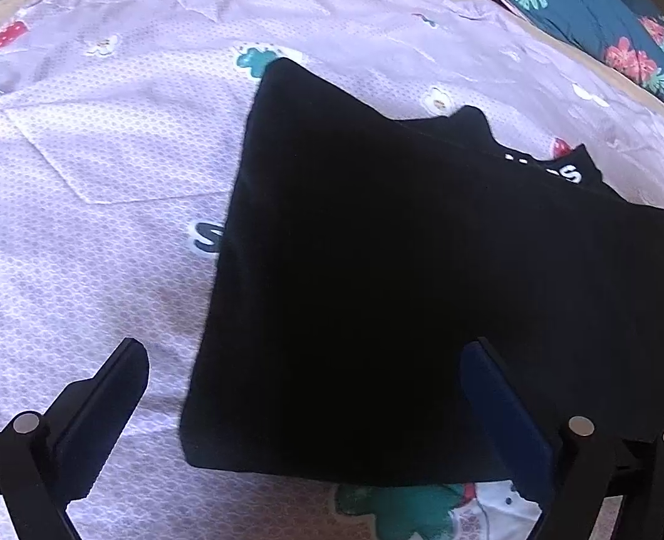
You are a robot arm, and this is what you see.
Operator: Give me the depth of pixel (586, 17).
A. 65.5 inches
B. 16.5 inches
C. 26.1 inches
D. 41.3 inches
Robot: C
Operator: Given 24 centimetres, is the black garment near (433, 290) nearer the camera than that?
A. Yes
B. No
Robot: A
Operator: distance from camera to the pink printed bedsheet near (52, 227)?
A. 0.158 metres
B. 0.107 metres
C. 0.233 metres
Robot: A
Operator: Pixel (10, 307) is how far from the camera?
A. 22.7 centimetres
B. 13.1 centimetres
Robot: B
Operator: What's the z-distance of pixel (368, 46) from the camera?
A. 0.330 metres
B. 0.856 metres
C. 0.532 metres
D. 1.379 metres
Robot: A
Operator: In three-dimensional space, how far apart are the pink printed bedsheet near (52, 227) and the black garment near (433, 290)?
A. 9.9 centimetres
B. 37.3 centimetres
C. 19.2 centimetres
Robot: C
